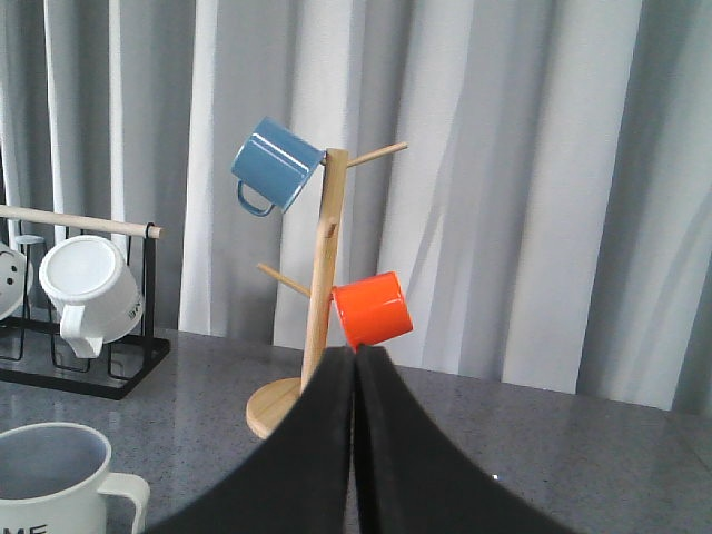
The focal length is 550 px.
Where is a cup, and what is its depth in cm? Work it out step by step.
Position in the image: (275, 161)
Endpoints: (239, 149), (300, 191)
Size in the image = √((300 − 239)² + (191 − 149)²) = 74 px
Physical size ≈ 6.7 cm
Distance from the camera = focal length × physical size ÷ size in the image = 550 × 6.7 ÷ 74 = 49.8 cm
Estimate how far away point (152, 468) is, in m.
0.492
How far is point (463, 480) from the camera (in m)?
0.067
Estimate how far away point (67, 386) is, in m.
0.590
